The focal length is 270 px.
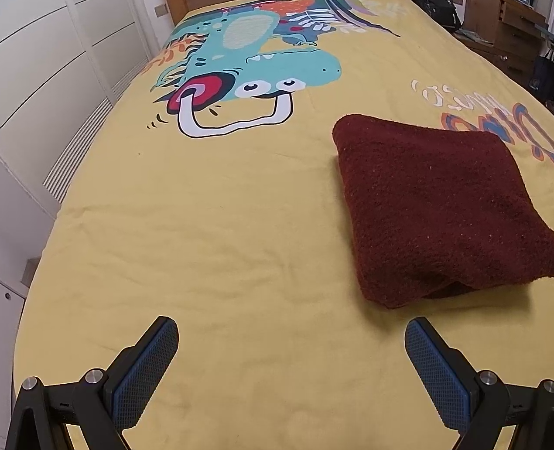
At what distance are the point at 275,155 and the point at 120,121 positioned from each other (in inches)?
21.22

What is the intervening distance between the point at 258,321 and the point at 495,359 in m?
0.261

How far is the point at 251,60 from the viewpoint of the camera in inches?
26.87

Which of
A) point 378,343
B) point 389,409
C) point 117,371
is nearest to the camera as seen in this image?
point 117,371

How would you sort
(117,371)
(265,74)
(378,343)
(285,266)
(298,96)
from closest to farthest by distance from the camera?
(117,371) → (378,343) → (285,266) → (298,96) → (265,74)

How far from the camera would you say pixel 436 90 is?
482 mm

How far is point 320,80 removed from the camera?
0.544 m

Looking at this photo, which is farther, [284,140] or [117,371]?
[284,140]

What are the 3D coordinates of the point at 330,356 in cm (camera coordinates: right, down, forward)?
(4.9, 12.2, 22.8)

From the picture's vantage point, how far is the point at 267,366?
23.1cm

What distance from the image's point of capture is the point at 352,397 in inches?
7.89

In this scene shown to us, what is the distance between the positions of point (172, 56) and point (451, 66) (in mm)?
1015

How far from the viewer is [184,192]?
389 mm

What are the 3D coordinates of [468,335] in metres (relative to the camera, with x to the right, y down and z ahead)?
(0.197, 0.113, 0.209)

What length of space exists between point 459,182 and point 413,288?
0.133m

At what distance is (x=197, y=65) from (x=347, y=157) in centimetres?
69.6

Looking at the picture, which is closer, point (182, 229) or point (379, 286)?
point (379, 286)

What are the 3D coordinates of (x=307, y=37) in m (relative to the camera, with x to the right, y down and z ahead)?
(0.095, -0.662, 0.777)

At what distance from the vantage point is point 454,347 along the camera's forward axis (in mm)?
207

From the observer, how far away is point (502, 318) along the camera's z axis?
20.9cm

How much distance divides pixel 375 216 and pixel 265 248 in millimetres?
129

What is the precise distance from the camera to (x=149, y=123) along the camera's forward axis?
0.565m

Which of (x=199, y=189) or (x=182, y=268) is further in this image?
(x=199, y=189)
